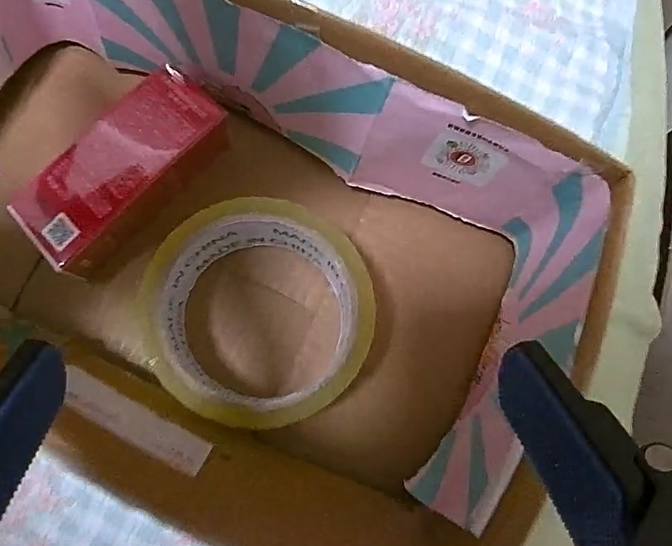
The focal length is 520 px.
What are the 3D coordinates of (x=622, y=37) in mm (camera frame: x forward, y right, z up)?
(297, 211, 157)

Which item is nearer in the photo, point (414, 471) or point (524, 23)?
point (414, 471)

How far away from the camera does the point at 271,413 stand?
0.634 feet

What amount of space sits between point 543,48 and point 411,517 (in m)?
0.274

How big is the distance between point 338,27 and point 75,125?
0.161m

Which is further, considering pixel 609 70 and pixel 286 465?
pixel 609 70

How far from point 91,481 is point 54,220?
0.388 ft

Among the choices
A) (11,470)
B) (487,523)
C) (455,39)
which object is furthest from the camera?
(455,39)

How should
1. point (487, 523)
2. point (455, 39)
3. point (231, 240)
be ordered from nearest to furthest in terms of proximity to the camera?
point (487, 523), point (231, 240), point (455, 39)

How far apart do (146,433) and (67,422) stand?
3.0 cm

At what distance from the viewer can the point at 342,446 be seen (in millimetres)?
228

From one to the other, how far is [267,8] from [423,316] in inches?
6.08

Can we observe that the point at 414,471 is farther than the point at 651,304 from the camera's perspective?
No

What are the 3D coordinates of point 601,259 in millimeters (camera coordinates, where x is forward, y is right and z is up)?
(163, 93, 2)

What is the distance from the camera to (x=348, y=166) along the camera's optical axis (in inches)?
9.19

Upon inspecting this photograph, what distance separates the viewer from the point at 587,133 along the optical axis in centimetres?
27.4

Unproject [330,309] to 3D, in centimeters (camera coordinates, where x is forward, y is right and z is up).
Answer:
(24.3, -0.3, -1.7)

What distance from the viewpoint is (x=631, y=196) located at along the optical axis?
0.540 ft

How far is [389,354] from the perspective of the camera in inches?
9.41

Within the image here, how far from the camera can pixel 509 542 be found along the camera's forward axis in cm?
14.1

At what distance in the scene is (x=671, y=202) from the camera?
0.502 metres

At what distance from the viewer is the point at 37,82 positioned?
0.795 ft

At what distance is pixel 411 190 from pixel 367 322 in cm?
7.1
